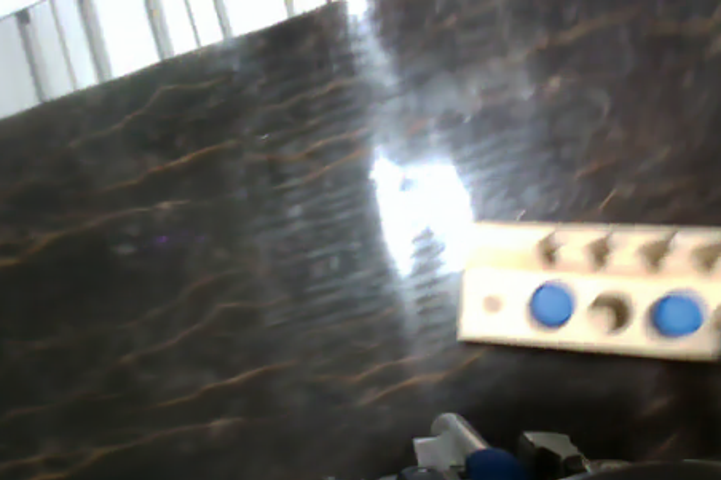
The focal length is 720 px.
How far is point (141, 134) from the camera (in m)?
0.48
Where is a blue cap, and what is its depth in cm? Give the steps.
Pixel: (551, 303)
Endpoints: (551, 283), (551, 327)
Apparent size = 327 - 283 = 44 px
True size: about 2.1 cm
Depth = focal length * true size / apparent size = 720 * 2.1 / 44 = 34.4 cm
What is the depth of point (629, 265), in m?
0.43
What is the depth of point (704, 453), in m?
0.43
